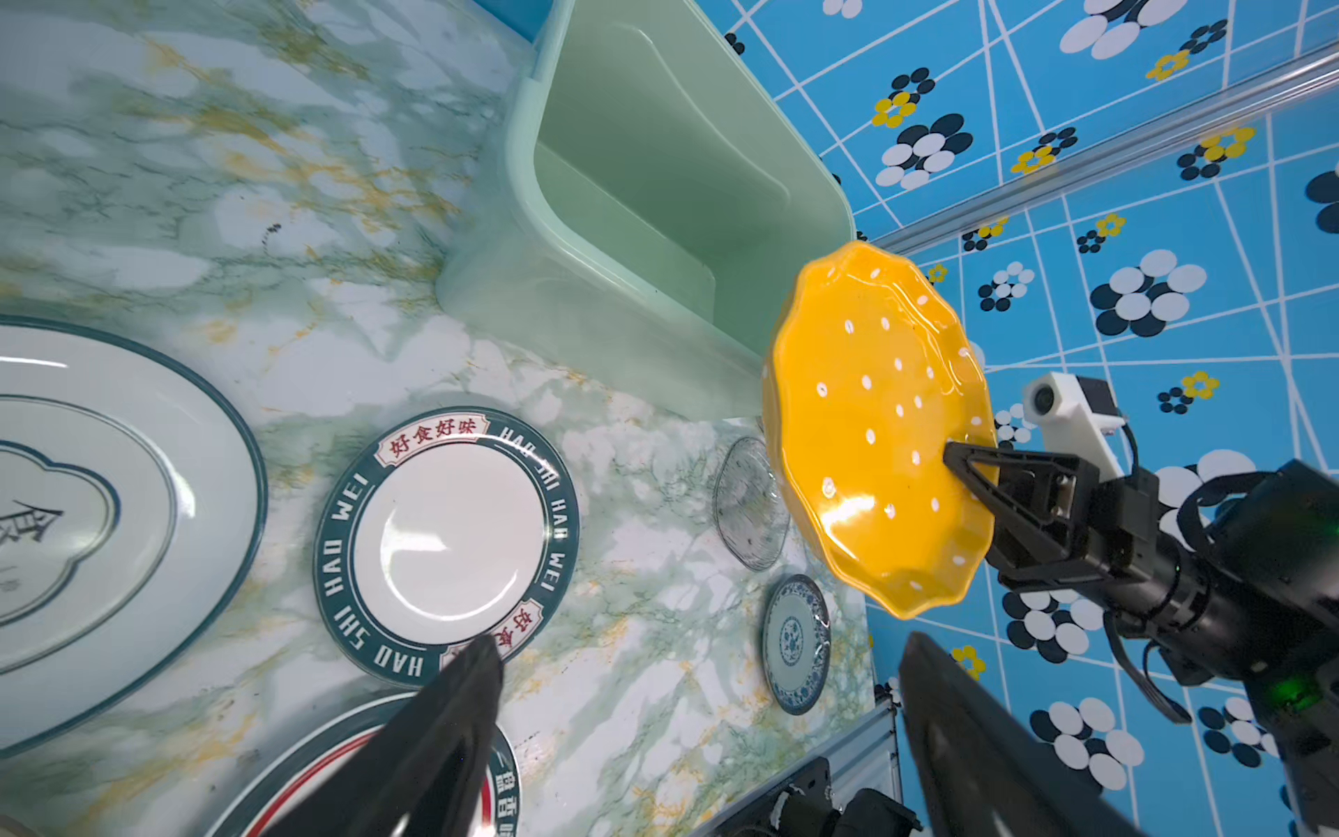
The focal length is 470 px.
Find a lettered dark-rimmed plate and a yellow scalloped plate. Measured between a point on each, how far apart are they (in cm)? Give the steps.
Lettered dark-rimmed plate: pixel (448, 518), depth ≈ 35.4 cm
Yellow scalloped plate: pixel (872, 373), depth ≈ 29.2 cm
Offset across the image ≈ 31.3 cm
Depth offset = 35.4 - 29.2 = 6.2 cm
Distance = √(offset across the image² + depth offset²) = √(31.3² + 6.2²) = 31.9 cm
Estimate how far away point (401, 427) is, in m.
0.33
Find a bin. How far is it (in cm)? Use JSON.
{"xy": [657, 210], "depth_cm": 55.6}
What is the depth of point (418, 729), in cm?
7.0
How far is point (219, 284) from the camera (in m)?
0.28
